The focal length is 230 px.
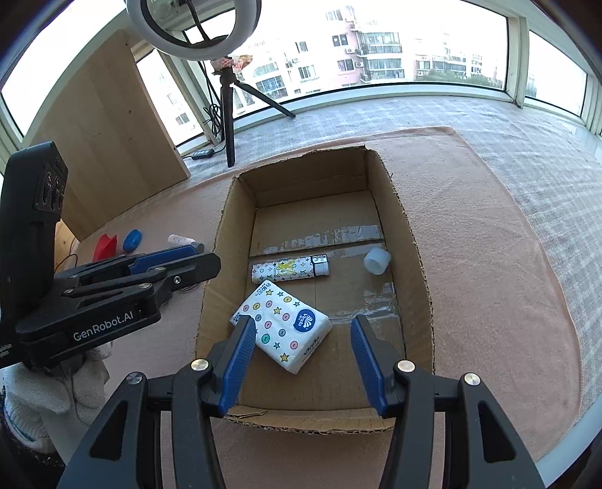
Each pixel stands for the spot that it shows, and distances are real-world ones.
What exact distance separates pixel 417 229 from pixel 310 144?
23.8 cm

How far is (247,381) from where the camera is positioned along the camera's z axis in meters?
0.19

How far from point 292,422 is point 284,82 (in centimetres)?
59.1

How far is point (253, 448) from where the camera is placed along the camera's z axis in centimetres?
15.6

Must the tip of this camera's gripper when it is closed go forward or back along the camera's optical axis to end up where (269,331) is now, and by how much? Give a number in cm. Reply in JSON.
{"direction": "forward", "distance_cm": 4.5}

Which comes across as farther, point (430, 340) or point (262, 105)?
point (262, 105)

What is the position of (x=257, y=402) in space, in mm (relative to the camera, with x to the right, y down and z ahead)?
(-40, 127, 177)

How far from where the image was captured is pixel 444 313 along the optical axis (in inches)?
6.99

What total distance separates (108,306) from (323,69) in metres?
0.57

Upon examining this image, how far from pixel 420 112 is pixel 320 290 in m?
0.42

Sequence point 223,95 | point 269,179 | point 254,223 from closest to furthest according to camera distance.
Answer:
point 269,179, point 254,223, point 223,95

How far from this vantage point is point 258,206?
0.29 meters

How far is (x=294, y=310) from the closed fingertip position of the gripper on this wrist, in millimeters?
52

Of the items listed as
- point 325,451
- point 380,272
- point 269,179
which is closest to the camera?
point 325,451

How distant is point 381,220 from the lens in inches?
9.22

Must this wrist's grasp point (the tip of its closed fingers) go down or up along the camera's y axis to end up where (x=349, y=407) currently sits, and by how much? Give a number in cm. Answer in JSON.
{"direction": "down", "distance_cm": 8.2}

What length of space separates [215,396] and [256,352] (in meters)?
0.14

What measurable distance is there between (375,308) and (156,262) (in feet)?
0.63

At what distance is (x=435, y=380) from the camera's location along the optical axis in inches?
2.67

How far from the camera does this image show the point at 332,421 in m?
0.13

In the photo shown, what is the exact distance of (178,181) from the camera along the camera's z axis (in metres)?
0.43

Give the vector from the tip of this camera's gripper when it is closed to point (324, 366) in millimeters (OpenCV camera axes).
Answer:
(18, 52, 50)

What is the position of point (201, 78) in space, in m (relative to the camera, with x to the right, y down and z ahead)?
(-0.214, -0.388, 0.342)

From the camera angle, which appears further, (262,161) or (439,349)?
(262,161)

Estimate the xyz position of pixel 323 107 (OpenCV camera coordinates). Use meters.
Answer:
(0.049, -0.346, 0.439)

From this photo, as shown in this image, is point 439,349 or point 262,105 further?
point 262,105

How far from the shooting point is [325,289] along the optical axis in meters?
0.22
